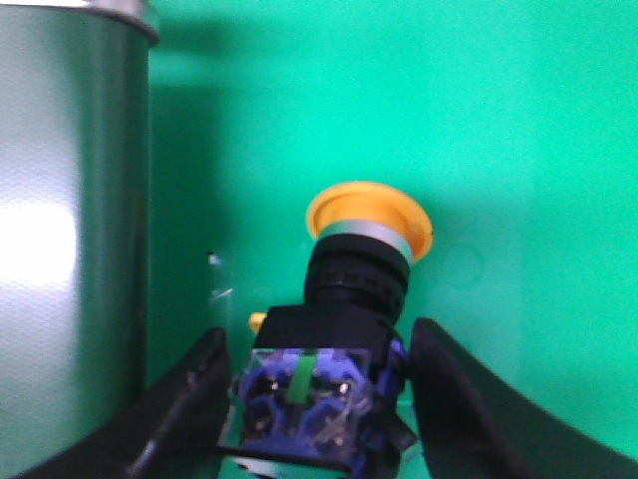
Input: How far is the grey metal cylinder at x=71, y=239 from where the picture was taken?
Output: 10.2 centimetres
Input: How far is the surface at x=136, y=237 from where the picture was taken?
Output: 11.5 centimetres
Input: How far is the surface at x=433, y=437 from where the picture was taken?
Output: 10.2 centimetres
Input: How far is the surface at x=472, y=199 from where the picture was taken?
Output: 16.7 centimetres
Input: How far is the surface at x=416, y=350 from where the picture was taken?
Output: 11.1 centimetres
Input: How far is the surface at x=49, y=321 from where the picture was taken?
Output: 10.0 centimetres
